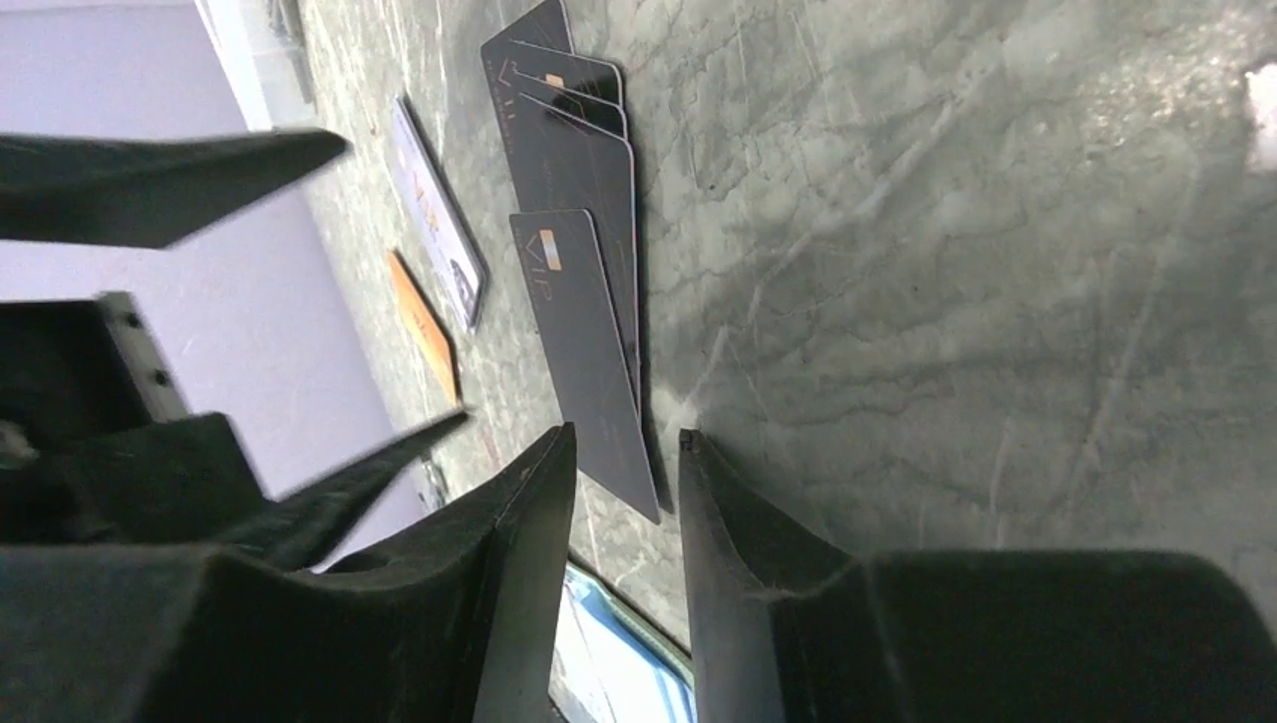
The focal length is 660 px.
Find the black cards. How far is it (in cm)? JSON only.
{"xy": [580, 226], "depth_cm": 15.8}
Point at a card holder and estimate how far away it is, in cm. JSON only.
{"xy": [633, 655], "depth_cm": 22.3}
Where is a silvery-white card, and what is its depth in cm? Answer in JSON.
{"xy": [438, 219], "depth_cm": 26.0}
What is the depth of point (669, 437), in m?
0.162
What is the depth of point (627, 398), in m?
0.171
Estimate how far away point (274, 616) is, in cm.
3.8
